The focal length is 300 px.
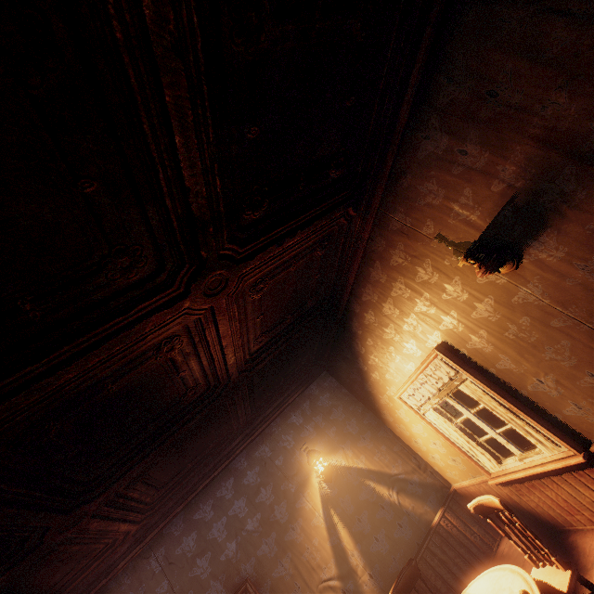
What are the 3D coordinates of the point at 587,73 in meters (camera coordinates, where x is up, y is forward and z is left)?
(1.29, 1.71, -1.67)

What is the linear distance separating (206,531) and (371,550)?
2472 millimetres

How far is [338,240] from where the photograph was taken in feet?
11.1

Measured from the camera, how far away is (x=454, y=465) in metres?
4.70

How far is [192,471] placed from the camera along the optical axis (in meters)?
4.43

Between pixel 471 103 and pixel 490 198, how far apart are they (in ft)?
2.35

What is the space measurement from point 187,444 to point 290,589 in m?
2.57

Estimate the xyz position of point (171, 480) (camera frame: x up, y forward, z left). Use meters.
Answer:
(-2.48, 4.01, 1.70)

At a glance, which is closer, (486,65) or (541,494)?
(486,65)

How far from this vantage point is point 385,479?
502cm

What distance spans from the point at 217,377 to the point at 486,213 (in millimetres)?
2977

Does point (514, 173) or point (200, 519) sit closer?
point (514, 173)

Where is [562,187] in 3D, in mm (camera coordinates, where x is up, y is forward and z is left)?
(756, 2041, -1827)

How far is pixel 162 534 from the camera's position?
4.36 metres

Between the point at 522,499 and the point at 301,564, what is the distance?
10.4ft

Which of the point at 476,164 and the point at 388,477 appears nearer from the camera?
the point at 476,164

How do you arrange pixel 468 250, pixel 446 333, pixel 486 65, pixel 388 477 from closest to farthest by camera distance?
pixel 486 65
pixel 468 250
pixel 446 333
pixel 388 477

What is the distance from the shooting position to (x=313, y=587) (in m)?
4.12

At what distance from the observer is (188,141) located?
1.45 meters

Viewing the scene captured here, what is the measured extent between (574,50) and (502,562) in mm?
5919

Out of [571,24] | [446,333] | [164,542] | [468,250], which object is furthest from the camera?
[164,542]

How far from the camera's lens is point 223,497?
15.4 ft

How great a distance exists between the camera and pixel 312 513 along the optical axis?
4645 mm
